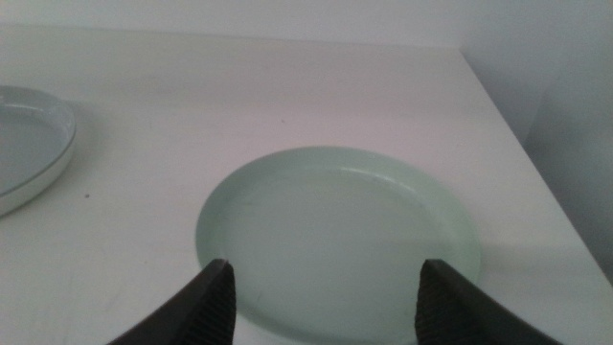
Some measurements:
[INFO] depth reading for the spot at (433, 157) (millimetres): 396
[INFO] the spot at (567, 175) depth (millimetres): 573
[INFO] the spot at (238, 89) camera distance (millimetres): 484
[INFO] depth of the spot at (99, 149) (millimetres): 381
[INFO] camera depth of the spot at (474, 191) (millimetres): 360
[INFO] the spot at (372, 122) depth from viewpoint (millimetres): 442
